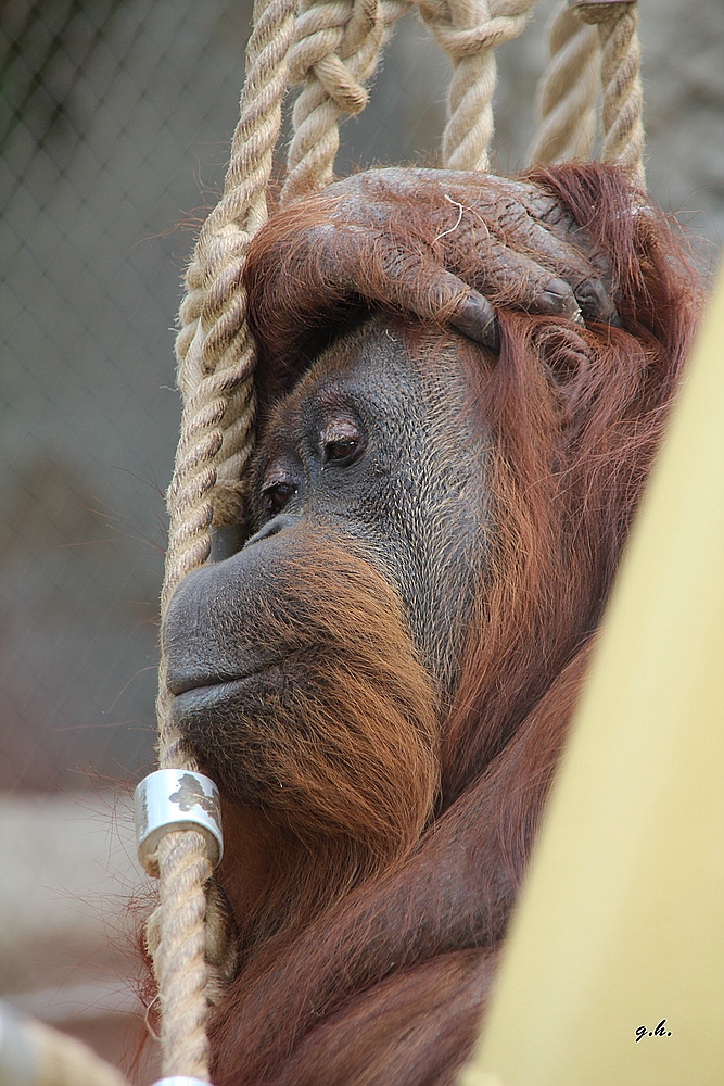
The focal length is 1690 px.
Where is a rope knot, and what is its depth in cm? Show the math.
Pixel: (472, 34)
Edges: (432, 34), (521, 30)
Apparent span = sqrt((521 - 432)^2 + (34 - 30)^2) = 89 px
True span ≈ 5.5 cm
Depth = focal length * true span / apparent span = 1690 * 5.5 / 89 = 104.4 cm
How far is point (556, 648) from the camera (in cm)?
84.5
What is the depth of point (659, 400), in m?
0.89
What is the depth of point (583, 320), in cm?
91.1
